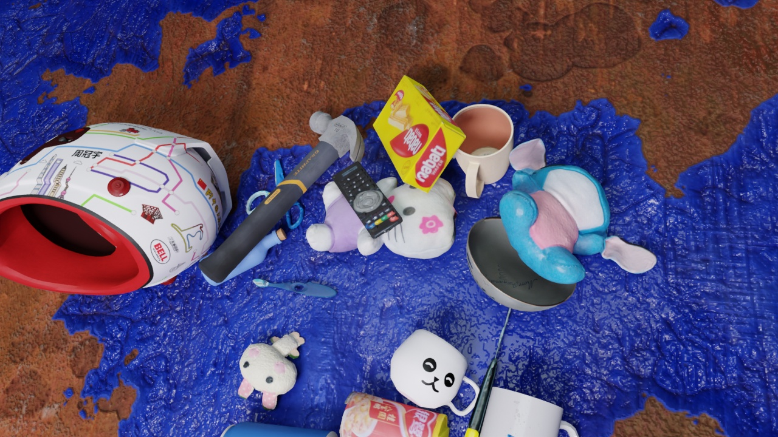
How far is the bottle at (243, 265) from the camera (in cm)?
83.3
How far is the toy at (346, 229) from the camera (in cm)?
77.5
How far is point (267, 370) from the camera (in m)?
0.737
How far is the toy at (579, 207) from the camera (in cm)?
68.9
